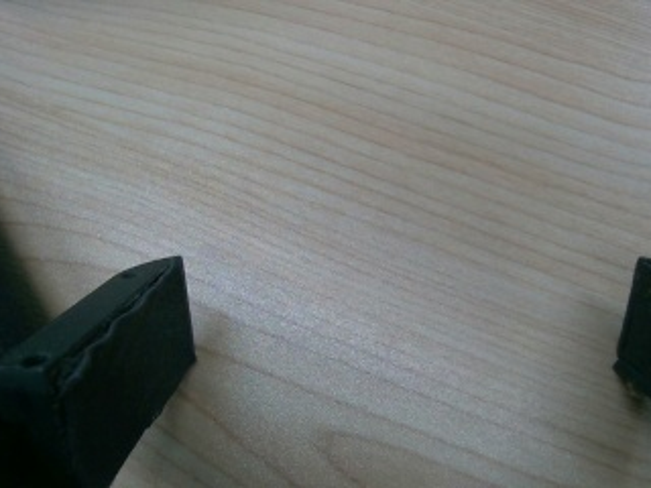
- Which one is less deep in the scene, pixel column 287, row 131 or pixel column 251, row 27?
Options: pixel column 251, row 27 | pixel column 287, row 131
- pixel column 287, row 131
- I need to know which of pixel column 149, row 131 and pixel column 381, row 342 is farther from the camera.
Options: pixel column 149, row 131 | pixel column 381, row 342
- pixel column 149, row 131
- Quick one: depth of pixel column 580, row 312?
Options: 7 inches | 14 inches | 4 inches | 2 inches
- 4 inches
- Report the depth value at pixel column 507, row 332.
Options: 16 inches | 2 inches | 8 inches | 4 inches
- 4 inches
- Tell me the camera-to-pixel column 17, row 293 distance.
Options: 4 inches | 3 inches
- 4 inches
